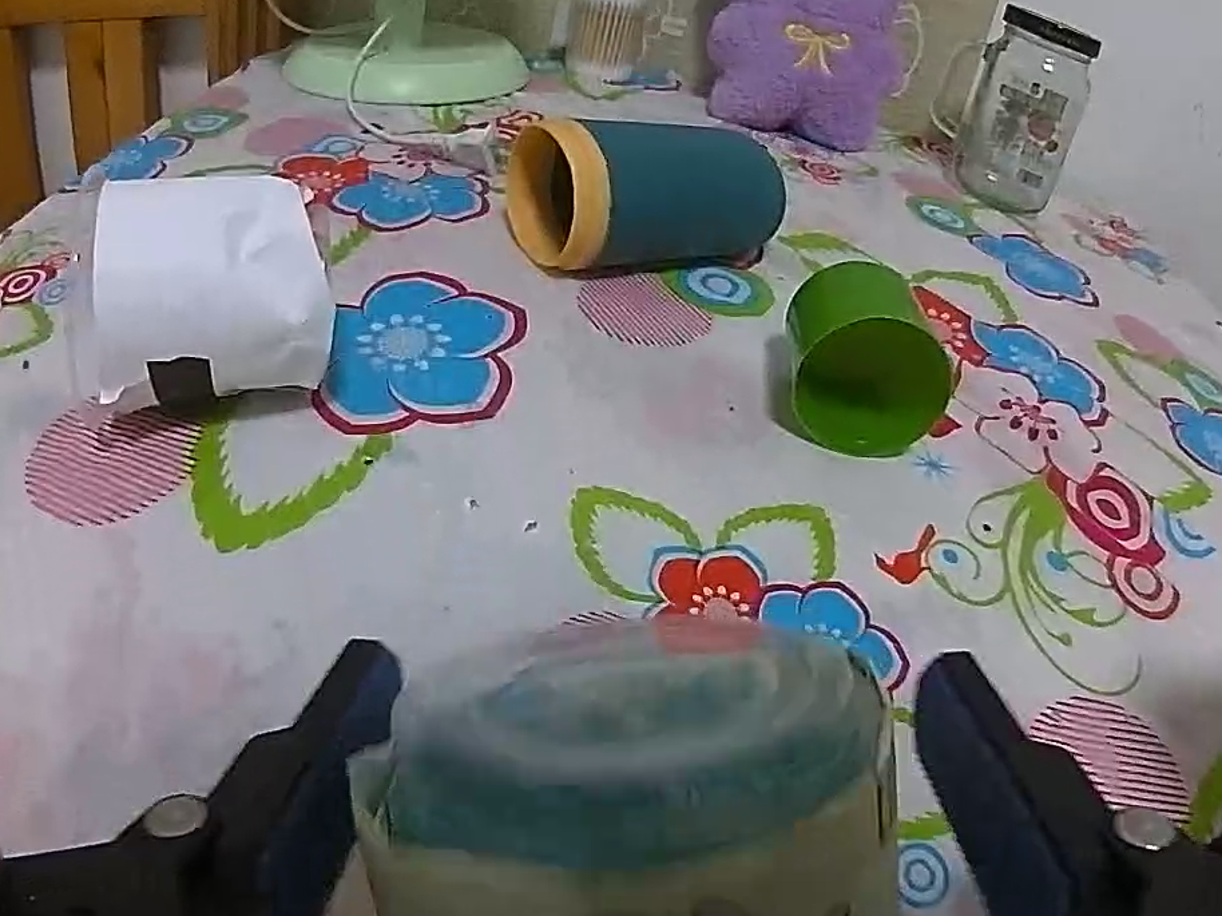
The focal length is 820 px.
If the green cup at (x=867, y=356) were mistakenly moved to exactly where the paper-wrapped cup at (x=203, y=292) is, would it shift to the left or right? left
Imagine looking back at the camera from the far side of the scene. Would the green cup at (x=867, y=356) be on your right or left compared to the teal tumbler? left
Zoomed in at the top of this image and scrolling down, which of the green cup at (x=867, y=356) or the teal tumbler comes into view first? the teal tumbler
Consider two statements: the teal tumbler is to the right of the paper-wrapped cup at (x=203, y=292), and the teal tumbler is to the left of the paper-wrapped cup at (x=203, y=292). Which statement holds, the first claim or the second claim? the first claim
